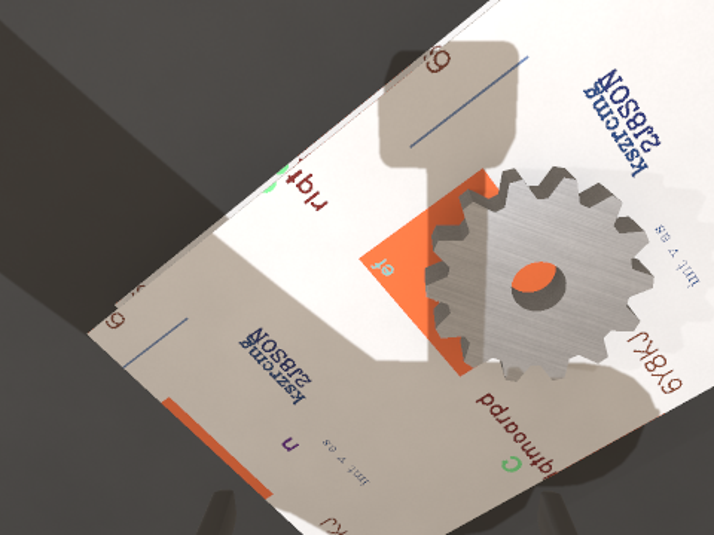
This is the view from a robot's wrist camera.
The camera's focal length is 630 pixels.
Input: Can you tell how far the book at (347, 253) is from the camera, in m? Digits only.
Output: 0.17
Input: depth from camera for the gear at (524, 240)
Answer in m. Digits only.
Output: 0.15
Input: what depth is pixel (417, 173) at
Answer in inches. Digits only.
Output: 6
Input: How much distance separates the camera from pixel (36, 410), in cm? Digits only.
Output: 22
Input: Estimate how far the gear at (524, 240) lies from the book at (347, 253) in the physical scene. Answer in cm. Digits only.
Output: 5
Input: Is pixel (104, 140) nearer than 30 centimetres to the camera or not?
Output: yes
